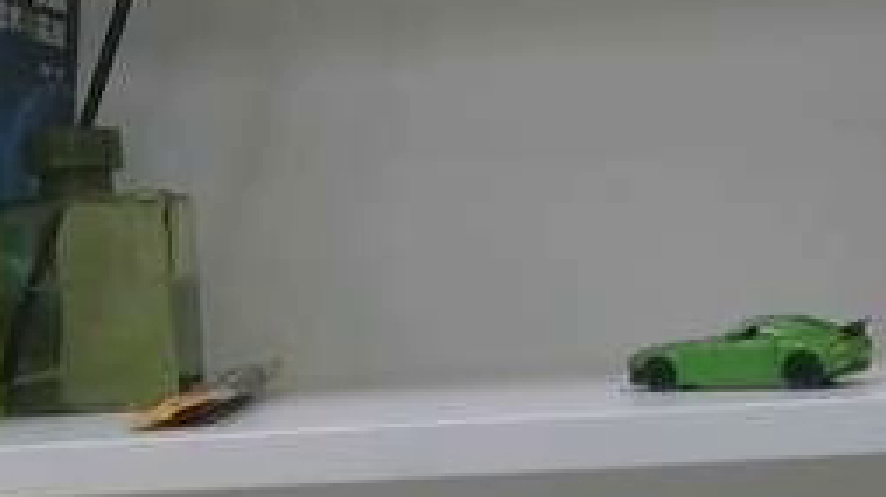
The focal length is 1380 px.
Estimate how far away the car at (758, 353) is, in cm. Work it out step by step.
Real span ~ 7.8 cm
Edges: (639, 353), (873, 353)
Apparent span = 873 - 639 = 234 px
Distance from the camera = focal length * real span / apparent span = 1380 * 7.8 / 234 = 46.0 cm
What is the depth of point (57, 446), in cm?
45.6
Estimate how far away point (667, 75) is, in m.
0.654
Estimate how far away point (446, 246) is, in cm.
67.2
